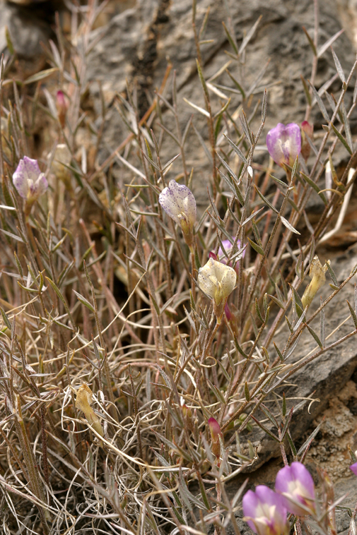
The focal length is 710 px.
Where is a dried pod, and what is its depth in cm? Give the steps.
Pixel: (87, 408)
Opposite edges: (79, 387), (100, 435)
Size in the image = sqrt((100 - 79)**2 + (435 - 387)**2) = 52 px
Physical size ~ 1.8 cm
Depth = focal length * physical size / size in the image = 710 * 1.8 / 52 = 24.6 cm
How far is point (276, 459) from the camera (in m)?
0.268
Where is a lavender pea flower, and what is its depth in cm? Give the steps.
Pixel: (179, 207)
Opposite edges: (170, 181), (191, 246)
Size in the image = sqrt((191 - 170)**2 + (246 - 181)**2) = 68 px
Physical size ~ 2.3 cm
Depth = focal length * physical size / size in the image = 710 * 2.3 / 68 = 24.0 cm
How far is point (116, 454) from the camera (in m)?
0.258
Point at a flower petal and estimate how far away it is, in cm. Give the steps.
Pixel: (296, 488)
Opposite edges: (288, 466), (305, 514)
Size in the image = sqrt((305 - 288)**2 + (514 - 466)**2) = 51 px
Physical size ~ 1.5 cm
Depth = focal length * physical size / size in the image = 710 * 1.5 / 51 = 20.9 cm
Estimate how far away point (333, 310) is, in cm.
29.2
